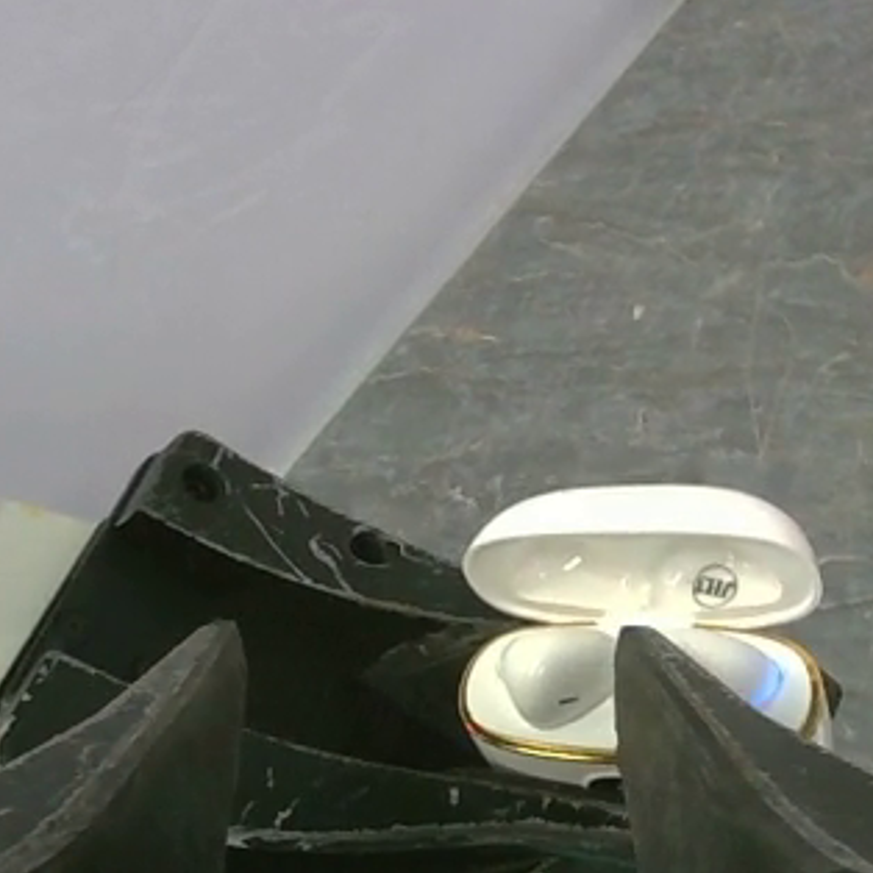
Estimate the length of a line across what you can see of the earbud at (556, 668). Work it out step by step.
Actual span ≈ 1.5 cm
Edges: (556, 629), (556, 727)
Span in the image = 727 − 629 = 98 px
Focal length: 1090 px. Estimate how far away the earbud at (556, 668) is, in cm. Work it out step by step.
Distance = focal length × actual span ÷ span in the image = 1090 × 1.5 ÷ 98 = 16.7 cm
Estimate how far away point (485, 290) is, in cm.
70.9
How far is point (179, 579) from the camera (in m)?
0.195
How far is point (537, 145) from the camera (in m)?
0.780
